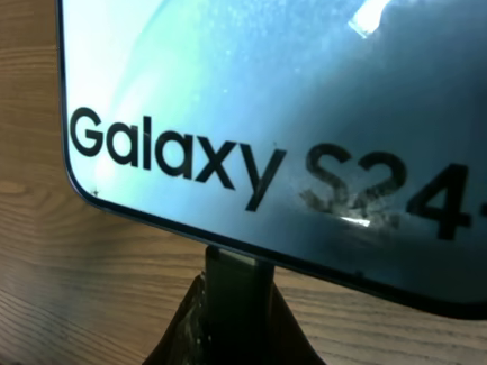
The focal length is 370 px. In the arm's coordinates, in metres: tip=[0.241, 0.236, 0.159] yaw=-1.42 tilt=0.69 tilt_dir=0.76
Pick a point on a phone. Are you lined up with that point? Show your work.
Phone: at (328, 111)
Where the gripper would land if it went straight down: (353, 240)
Gap right in the image ≈ 0.033 m (measured parallel to the ground, though from here the point appears left of the landing spot)
Gap up in the image ≈ 0.035 m
Image right, in the arm's axes = (cos(yaw), sin(yaw)) = (cos(-1.42), sin(-1.42)) = (0.150, -0.989)
Image up, in the arm's axes = (-sin(yaw), cos(yaw)) = (0.989, 0.150)
Move = gap right × image right + gap up × image up = 0.033 × (0.150, -0.989) + 0.035 × (0.989, 0.150) = (0.040, -0.027) m
New position = tip + move = (0.241, 0.236) + (0.040, -0.027) = (0.281, 0.209) m
Length of the move = √(0.040² + (-0.027)²) = 0.048 m
Lined up (within 0.02 m)? 0.048 ≥ 0.02, so no
